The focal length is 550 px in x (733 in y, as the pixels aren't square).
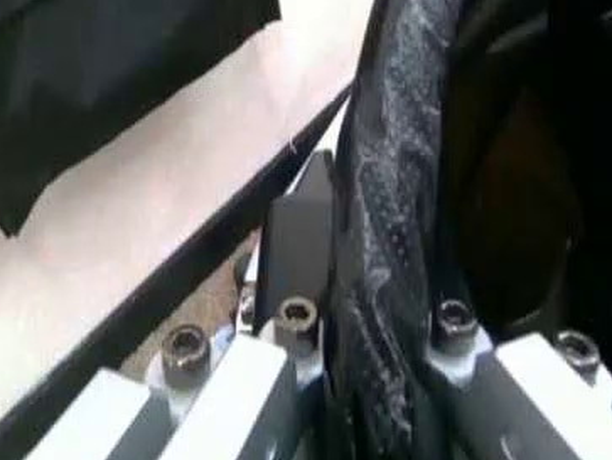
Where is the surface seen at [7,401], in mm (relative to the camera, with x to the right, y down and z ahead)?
(-291, 125, 530)

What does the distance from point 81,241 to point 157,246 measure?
0.290 ft

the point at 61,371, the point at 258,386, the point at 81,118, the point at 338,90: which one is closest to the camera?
the point at 258,386

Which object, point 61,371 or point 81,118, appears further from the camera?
point 61,371

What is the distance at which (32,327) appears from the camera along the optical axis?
51.9 cm

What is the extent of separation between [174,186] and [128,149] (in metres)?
0.066

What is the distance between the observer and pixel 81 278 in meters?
0.537

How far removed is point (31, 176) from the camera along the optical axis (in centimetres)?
40.7

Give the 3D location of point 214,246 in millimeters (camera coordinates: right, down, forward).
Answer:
(-107, 14, 647)

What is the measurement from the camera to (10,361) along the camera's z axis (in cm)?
51.6

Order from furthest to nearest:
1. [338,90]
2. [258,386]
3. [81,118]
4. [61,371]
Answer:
1. [338,90]
2. [61,371]
3. [81,118]
4. [258,386]

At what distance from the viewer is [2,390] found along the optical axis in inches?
20.56

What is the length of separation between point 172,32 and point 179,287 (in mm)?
265

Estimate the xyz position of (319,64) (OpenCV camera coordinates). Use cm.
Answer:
(1.7, -15.0, 65.2)

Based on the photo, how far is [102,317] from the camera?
57.6 centimetres

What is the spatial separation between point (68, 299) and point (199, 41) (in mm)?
239

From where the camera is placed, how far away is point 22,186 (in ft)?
1.336

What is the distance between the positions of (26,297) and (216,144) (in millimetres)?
220

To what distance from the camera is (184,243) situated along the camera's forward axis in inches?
24.30

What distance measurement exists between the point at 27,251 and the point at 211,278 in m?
0.217

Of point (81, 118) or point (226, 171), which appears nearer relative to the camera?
point (81, 118)

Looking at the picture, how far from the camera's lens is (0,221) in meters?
0.411
